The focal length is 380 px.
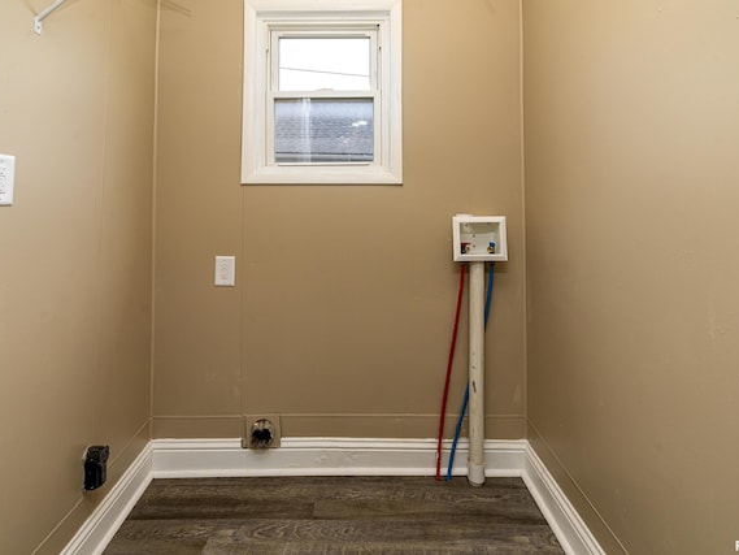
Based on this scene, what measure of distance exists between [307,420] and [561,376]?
1.10m

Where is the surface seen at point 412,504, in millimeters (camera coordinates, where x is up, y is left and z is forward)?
(-917, -172, 1536)

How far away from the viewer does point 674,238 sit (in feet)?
2.88

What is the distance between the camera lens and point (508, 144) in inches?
69.8

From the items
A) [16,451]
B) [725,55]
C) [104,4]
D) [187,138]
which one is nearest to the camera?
[725,55]

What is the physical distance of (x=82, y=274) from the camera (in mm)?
1227

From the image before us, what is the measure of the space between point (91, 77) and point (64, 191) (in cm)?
44

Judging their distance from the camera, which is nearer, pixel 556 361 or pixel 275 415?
pixel 556 361

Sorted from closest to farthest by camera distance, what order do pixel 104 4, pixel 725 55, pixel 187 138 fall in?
pixel 725 55, pixel 104 4, pixel 187 138

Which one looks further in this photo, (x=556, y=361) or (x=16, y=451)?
(x=556, y=361)

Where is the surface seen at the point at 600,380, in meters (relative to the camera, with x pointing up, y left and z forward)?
(-0.31, -0.70, 1.17)

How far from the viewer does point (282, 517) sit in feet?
4.77

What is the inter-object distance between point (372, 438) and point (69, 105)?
5.56ft

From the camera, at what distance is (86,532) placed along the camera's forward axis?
123 cm

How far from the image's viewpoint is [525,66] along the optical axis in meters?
1.74

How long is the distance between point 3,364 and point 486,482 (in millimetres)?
1759

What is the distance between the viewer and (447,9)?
69.6 inches

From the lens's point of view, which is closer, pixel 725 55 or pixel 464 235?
pixel 725 55

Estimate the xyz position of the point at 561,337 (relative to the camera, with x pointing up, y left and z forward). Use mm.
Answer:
(-223, -715, 1429)

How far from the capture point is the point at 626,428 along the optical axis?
41.0 inches

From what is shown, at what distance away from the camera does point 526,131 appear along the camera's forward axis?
174 centimetres

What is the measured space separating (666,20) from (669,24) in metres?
0.02

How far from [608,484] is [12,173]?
1.83 meters
